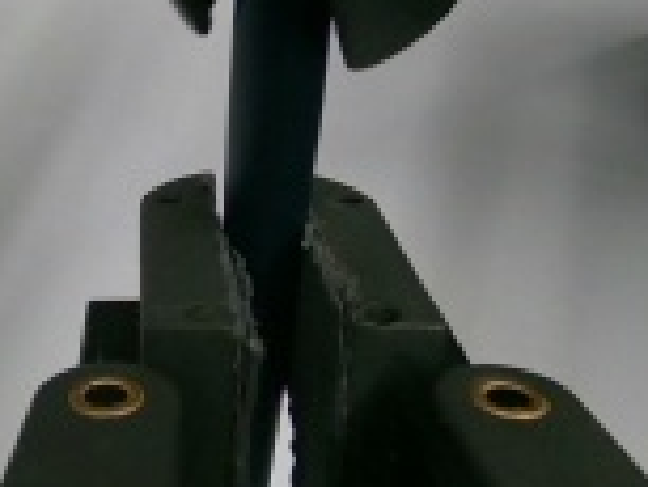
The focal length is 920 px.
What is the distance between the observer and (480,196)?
29.5 cm

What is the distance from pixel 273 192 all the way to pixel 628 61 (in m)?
0.286

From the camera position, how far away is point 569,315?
0.279 m

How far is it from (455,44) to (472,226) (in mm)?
77

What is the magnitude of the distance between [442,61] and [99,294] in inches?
5.90

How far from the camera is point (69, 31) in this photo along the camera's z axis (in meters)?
0.289

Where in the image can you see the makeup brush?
(277,91)

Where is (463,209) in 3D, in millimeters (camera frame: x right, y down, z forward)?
(41, -11, 290)

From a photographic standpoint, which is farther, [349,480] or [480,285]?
[480,285]

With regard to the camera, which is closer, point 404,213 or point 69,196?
point 69,196

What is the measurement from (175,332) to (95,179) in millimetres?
199

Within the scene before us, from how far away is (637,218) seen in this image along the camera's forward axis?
306mm

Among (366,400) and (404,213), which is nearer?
(366,400)

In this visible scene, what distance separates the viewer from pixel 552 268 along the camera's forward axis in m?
0.287

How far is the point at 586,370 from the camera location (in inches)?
10.63

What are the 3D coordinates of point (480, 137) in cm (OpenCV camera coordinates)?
(4.9, -3.5, 30.9)

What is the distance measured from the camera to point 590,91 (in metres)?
0.333

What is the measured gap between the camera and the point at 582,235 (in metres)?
0.297
